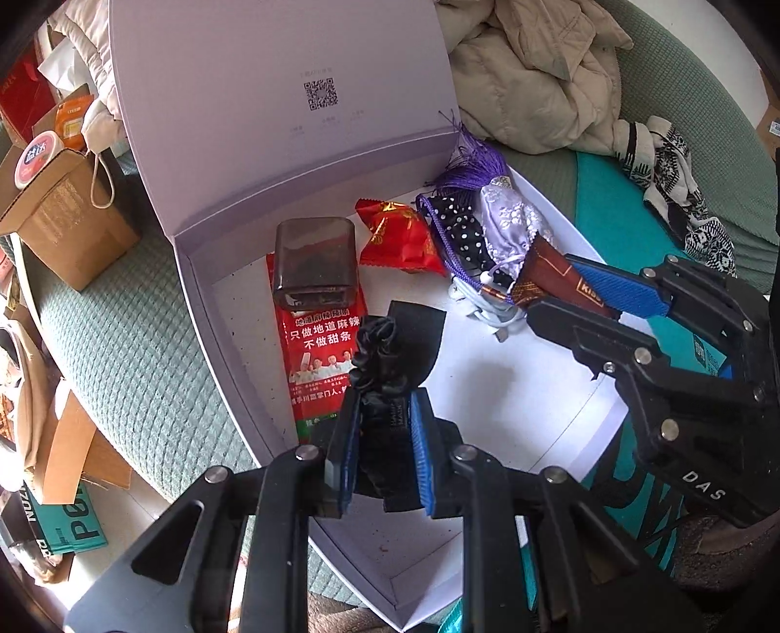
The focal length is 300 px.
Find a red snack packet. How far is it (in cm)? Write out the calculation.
Pixel: (402, 242)
Endpoints: (398, 268), (405, 205)
Size in the image = √((405 − 398)² + (268 − 205)²) = 63 px
Real size ≈ 4.8 cm
Depth = focal length × real size ÷ size in the image = 300 × 4.8 ÷ 63 = 22.9 cm
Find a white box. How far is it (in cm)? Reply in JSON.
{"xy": [234, 155], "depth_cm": 16.0}
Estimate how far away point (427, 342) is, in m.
0.132
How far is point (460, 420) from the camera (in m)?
0.198
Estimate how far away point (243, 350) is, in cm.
20.0
